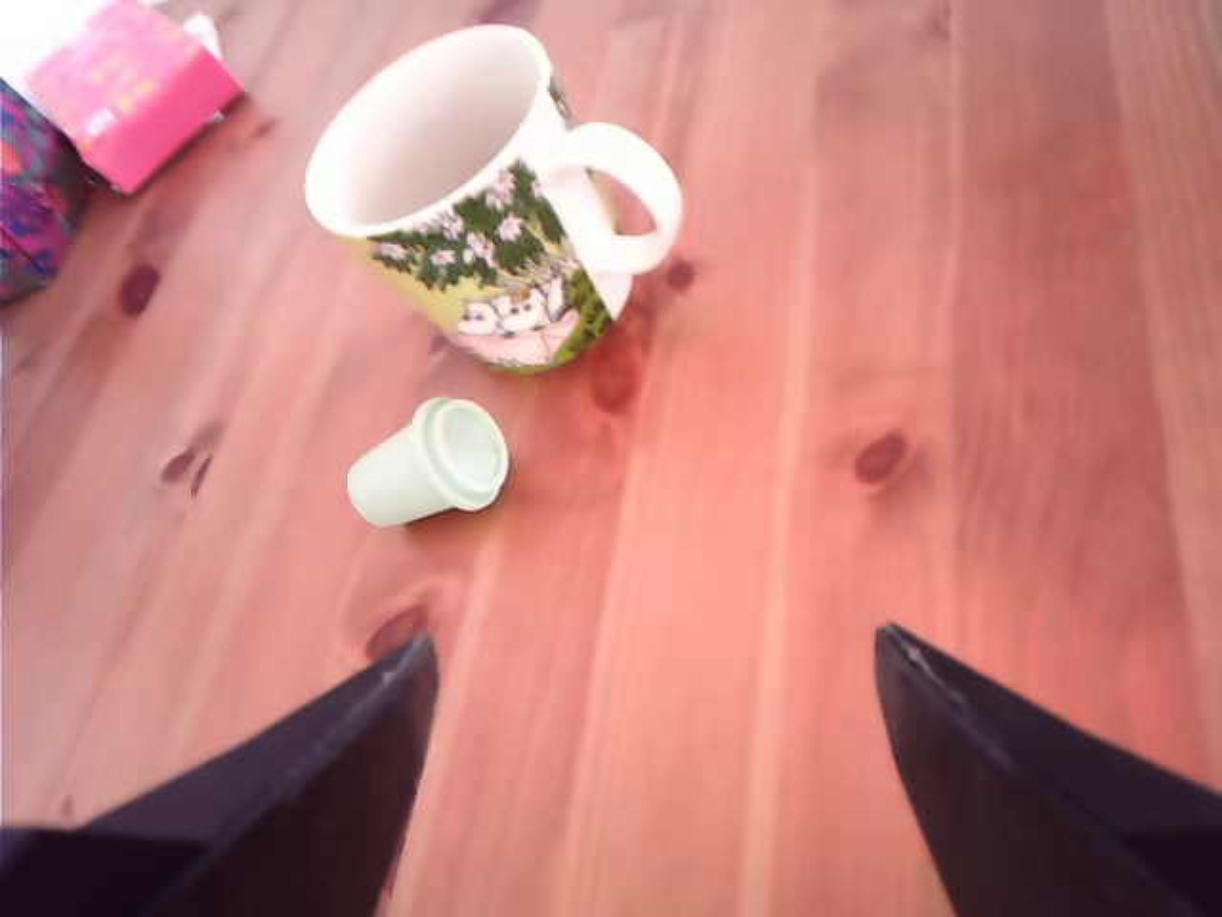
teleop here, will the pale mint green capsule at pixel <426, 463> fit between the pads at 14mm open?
No.
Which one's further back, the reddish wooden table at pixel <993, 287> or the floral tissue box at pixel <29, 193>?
The floral tissue box.
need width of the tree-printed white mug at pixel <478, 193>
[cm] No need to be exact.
About 7cm.
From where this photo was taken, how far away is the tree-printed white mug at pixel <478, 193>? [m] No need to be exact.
About 0.23m.
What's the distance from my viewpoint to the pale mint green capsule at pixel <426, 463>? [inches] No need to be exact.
About 10in.
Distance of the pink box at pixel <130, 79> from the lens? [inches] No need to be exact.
About 19in.
